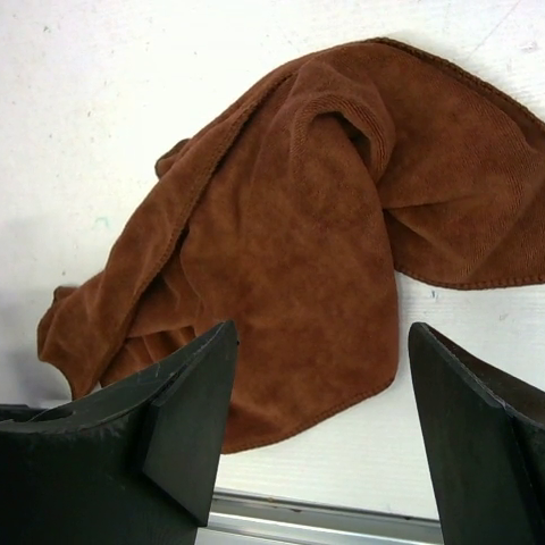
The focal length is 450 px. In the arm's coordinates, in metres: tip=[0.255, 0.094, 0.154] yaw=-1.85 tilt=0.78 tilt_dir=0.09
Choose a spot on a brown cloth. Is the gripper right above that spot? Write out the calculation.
Brown cloth: pixel (368, 159)
Where the gripper would land: (397, 275)
Gap right in the picture ≈ -0.012 m
Gap up in the picture ≈ 0.066 m
Picture right, in the arm's axes = (cos(yaw), sin(yaw)) = (cos(-1.85), sin(-1.85)) = (-0.276, -0.961)
Picture up, in the arm's axes = (-sin(yaw), cos(yaw)) = (0.961, -0.276)
Move = gap right · picture right + gap up · picture up = -0.012 · (-0.276, -0.961) + 0.066 · (0.961, -0.276) = (0.067, -0.007) m
New position = tip + move = (0.255, 0.094) + (0.067, -0.007) = (0.322, 0.087) m
Length of the move = √(0.067² + (-0.007)²) = 0.067 m
Lined up (within 0.02 m)? 0.067 ≥ 0.02, so no
